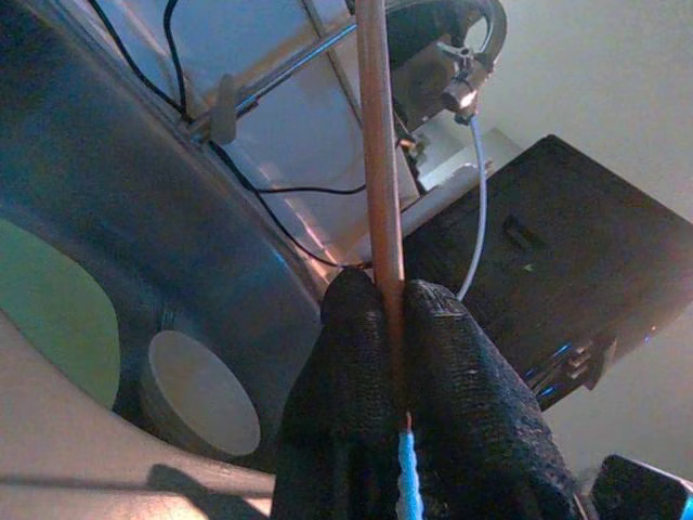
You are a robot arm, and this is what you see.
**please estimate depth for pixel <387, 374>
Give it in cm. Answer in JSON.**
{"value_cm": 6.8}

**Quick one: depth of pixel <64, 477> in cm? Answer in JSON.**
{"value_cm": 10.1}

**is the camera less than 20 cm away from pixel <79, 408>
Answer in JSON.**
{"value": true}

